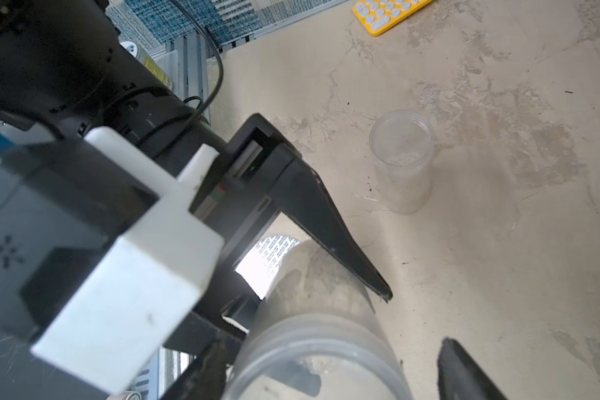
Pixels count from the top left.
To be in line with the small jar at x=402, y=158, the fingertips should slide 0.065 m to the right.
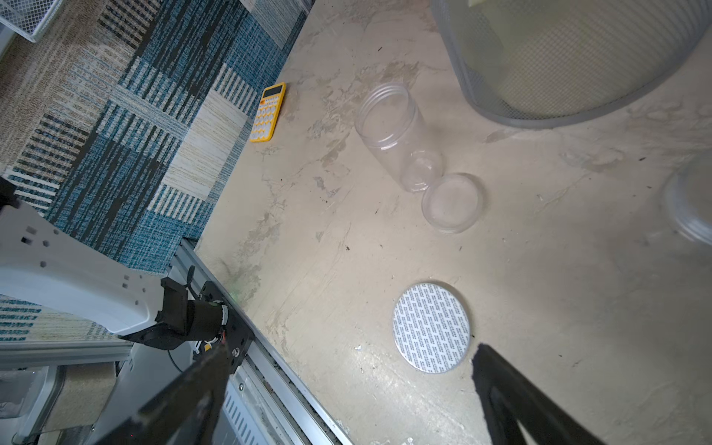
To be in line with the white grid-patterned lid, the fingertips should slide 0.085 m to the right.
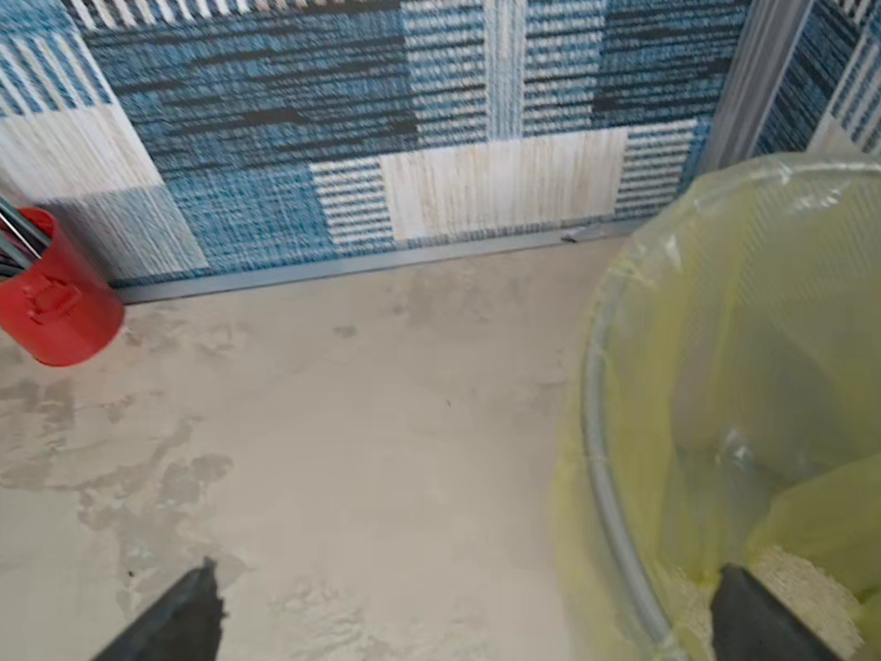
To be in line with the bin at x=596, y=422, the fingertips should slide 0.043 m to the right.
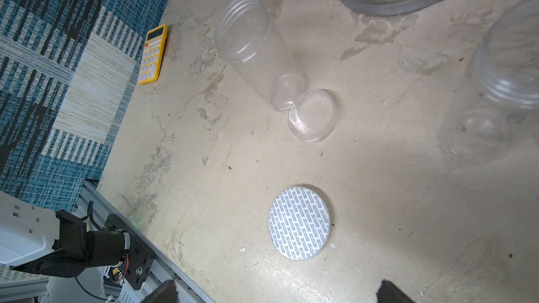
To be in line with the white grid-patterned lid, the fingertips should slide 0.027 m to the right.
